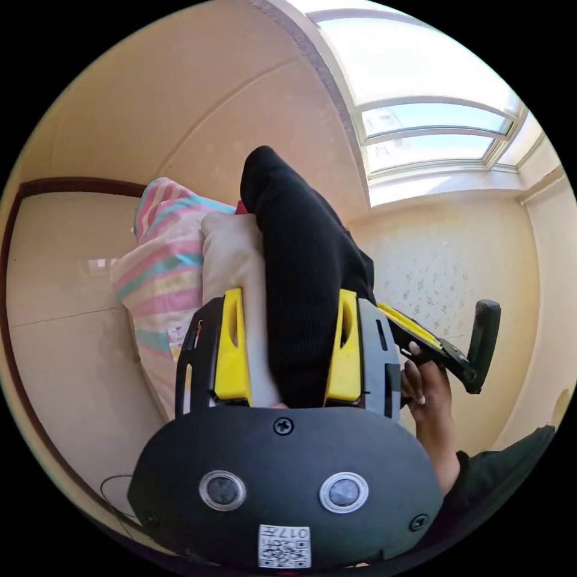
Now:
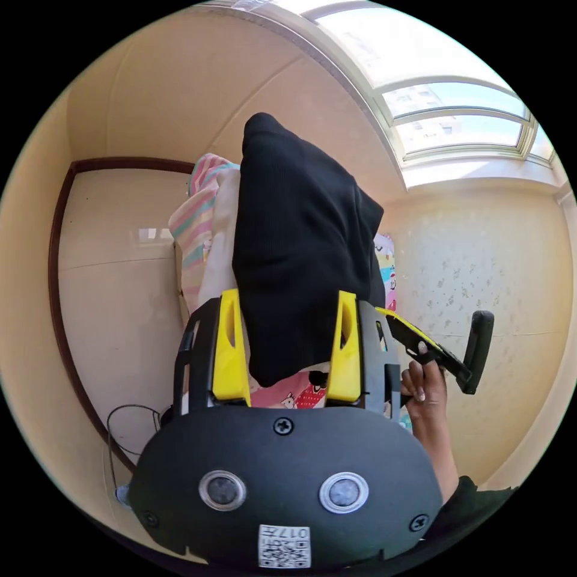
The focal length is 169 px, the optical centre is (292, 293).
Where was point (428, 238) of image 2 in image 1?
[391, 254]
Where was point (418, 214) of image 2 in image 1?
[380, 231]
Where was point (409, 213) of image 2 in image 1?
[371, 230]
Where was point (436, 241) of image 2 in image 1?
[398, 256]
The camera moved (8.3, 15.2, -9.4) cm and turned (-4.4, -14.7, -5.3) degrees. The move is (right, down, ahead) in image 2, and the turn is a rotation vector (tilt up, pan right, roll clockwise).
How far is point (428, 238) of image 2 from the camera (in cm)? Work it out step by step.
Same point in image 1: (391, 254)
Lens distortion: too large to triangulate
Depth: about 138.5 cm
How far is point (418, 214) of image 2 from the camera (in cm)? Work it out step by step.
Same point in image 1: (380, 231)
Lens distortion: too large to triangulate
Depth: about 141.0 cm
